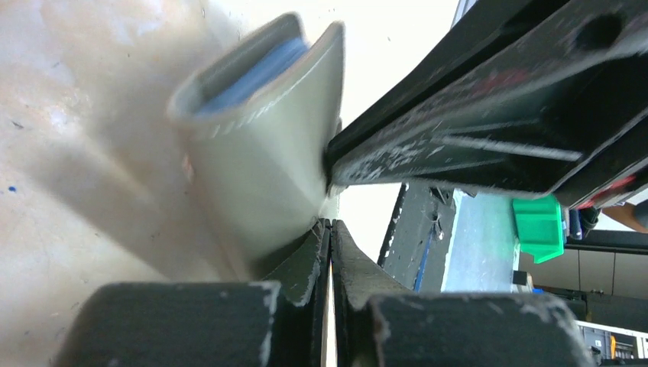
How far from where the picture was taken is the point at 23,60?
8.7 cm

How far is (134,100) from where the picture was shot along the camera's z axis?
109mm

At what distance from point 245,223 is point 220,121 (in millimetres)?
35

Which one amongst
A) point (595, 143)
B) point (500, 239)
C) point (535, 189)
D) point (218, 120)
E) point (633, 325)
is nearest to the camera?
point (218, 120)

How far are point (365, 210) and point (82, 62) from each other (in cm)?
17.2

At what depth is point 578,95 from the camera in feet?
0.326

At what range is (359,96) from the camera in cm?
22.4

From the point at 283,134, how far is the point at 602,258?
506.9 centimetres

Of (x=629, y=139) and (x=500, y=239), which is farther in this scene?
(x=500, y=239)

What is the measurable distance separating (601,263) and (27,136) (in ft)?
16.790

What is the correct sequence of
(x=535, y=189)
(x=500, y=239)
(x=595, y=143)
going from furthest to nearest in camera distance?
(x=500, y=239) > (x=535, y=189) > (x=595, y=143)

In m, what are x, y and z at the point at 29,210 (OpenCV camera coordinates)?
(-0.081, 0.007, 0.088)

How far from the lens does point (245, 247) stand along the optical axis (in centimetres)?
10.7

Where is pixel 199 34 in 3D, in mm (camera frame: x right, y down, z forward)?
(-51, -59, 129)

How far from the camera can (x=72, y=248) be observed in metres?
0.095

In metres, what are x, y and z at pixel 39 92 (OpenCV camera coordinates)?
(-0.080, -0.025, 0.090)

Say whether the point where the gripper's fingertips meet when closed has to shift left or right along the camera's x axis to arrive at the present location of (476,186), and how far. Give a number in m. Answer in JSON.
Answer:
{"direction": "right", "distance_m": 0.054}

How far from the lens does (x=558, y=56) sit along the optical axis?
0.249ft

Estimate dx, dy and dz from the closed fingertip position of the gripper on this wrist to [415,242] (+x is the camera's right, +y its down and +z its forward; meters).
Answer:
(0.075, 0.032, 0.138)

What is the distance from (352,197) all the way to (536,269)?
5154mm

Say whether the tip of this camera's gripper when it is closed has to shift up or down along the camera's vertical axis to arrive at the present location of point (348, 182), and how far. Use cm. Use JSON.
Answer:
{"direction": "up", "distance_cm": 2.0}

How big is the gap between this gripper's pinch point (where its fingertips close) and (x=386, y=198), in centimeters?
11.2

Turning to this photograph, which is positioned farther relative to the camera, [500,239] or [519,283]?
[519,283]

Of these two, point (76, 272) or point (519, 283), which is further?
point (519, 283)

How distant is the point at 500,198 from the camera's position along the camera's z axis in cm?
58.6

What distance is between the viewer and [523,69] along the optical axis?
0.081 m
